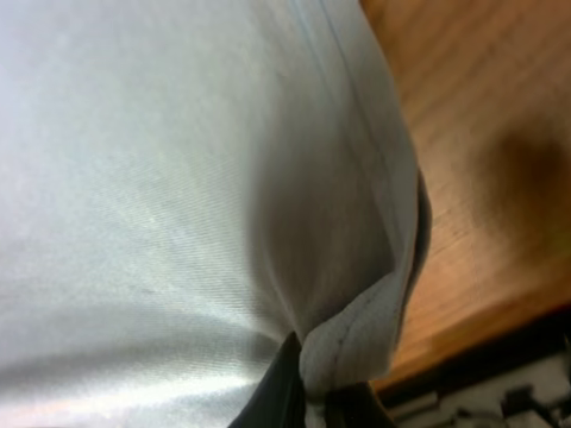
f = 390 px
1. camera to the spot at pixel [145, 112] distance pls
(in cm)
Approx. 18 cm.
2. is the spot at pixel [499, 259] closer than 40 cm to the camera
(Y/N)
Y.
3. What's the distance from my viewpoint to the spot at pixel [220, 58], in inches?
Approx. 6 in.
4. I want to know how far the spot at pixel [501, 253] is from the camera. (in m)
Approx. 0.19 m.
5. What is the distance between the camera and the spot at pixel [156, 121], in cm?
Approx. 18 cm.
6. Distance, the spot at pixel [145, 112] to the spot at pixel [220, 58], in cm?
Approx. 4 cm.
